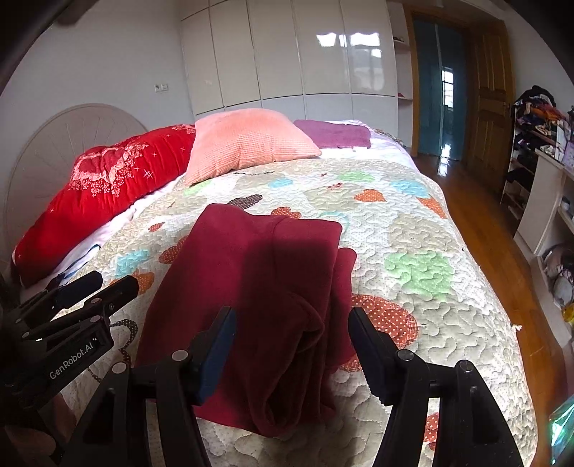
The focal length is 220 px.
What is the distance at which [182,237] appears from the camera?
0.384 m

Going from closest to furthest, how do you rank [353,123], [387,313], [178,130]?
[387,313] < [178,130] < [353,123]

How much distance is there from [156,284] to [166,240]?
13.5 centimetres

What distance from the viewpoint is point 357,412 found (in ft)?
0.462

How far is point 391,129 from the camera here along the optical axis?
169.2cm

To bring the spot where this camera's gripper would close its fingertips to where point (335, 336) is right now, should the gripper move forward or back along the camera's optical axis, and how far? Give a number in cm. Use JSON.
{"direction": "forward", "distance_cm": 4.9}

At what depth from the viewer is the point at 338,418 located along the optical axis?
0.458ft

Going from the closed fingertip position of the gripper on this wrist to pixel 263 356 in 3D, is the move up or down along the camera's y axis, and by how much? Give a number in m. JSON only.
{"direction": "down", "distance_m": 0.032}

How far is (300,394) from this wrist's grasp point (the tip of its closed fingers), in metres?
0.056

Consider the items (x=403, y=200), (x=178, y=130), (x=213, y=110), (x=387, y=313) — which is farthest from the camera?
(x=213, y=110)

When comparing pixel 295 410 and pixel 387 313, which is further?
pixel 387 313

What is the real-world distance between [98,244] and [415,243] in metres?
0.732

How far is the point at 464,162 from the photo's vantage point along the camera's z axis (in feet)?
6.935

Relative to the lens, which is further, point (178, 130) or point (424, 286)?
point (178, 130)

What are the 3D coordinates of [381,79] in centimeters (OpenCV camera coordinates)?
(83.3, -156.1, 138.1)

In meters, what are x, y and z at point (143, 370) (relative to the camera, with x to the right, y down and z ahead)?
(-0.056, 0.045, 0.064)

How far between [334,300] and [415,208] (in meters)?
0.290

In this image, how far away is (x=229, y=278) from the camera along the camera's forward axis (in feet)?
0.654

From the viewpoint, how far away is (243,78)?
1.639 meters

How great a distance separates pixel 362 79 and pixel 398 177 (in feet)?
5.643

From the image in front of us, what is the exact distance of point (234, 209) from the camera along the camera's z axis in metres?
0.283

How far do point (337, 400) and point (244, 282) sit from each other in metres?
0.132

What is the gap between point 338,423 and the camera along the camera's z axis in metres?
0.136

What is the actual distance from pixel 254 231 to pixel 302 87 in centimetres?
203.6

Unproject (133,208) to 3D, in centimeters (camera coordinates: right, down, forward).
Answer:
(-50.3, -15.1, 58.1)

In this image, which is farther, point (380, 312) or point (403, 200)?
point (403, 200)

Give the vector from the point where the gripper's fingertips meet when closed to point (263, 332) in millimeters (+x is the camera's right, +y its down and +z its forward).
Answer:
(-19, 20, 24)
